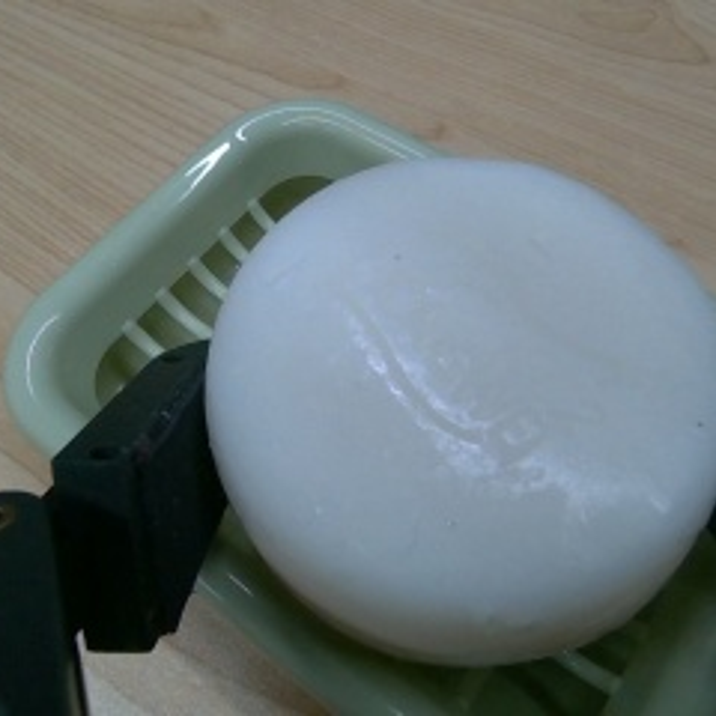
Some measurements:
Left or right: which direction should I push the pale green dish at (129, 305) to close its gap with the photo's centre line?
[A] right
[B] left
A
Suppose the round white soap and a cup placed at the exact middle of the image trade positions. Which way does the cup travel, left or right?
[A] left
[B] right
B
